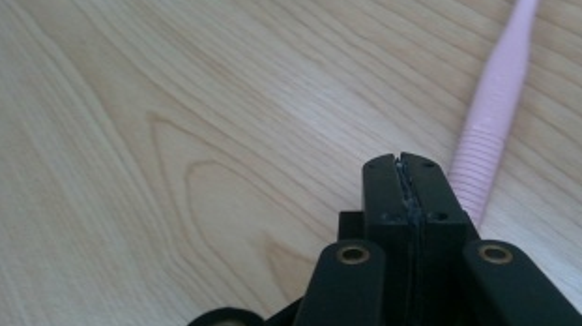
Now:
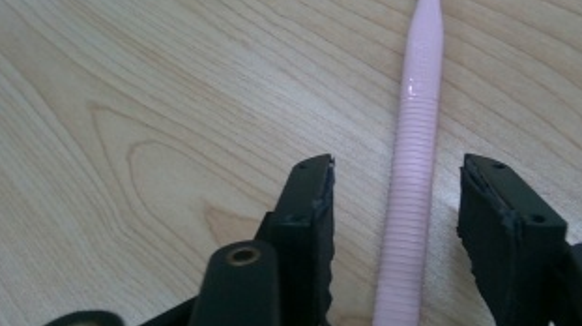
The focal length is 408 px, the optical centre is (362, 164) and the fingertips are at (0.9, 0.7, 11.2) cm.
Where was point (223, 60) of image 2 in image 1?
[296, 81]
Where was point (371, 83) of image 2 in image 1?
[460, 119]
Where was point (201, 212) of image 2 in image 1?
[262, 248]
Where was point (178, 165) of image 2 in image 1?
[240, 192]
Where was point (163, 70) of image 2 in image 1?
[231, 86]
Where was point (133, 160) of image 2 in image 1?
[192, 181]
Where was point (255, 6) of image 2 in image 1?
[333, 25]
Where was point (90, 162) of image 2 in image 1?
[146, 178]
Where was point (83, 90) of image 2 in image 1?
[144, 100]
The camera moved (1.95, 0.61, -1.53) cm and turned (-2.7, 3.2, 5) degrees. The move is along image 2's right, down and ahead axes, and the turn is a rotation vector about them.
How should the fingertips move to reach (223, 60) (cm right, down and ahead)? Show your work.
In image 1: (296, 81)
Lens distortion: small
Without the rotation = (296, 81) rotated by (2.7, -3.2, -5) degrees = (264, 67)
Shift in x = 264 - 223 = 41 px
Pixels from centre = 264 - 362 = -98 px
Depth = (focal length * move right - pixels from centre * move ahead) / shift = (408 * 1.95 - (-98) * (-1.53)) / 41 = (795.6 - 149.94) / 41 = 645.66 / 41 = 15.7 cm
Right of the camera = (x - centre x) * depth / focal length = (223 - 362) * 15.7 / 408 = -5.3 cm
Down from the camera = (y - centre y) * depth / focal length = (60 - 164) * 15.7 / 408 = -4.0 cm
Offset = (right, down, depth) - fingertips = (-5.3, -4.0, 15.7) - (0.9, 0.7, 11.2) = (-6.2, -4.7, 4.5) cm
Is that point where the fingertips would close? no
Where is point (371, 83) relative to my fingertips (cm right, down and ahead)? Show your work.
In image 1: (460, 119)
Lens distortion: small
Without the rotation = (460, 119) rotated by (2.7, -3.2, -5) degrees = (432, 93)
Shift in x = 432 - 371 = 61 px
Pixels from centre = 432 - 362 = 70 px
Depth = (focal length * move right - pixels from centre * move ahead) / shift = (408 * 1.95 - 70 * (-1.53)) / 61 = (795.6 - (-107.1)) / 61 = 902.7 / 61 = 14.8 cm
Right of the camera = (x - centre x) * depth / focal length = (371 - 362) * 14.8 / 408 = 0.3 cm
Down from the camera = (y - centre y) * depth / focal length = (83 - 164) * 14.8 / 408 = -2.9 cm
Offset = (right, down, depth) - fingertips = (0.3, -2.9, 14.8) - (0.9, 0.7, 11.2) = (-0.6, -3.6, 3.6) cm
Is that point where the fingertips would close? no
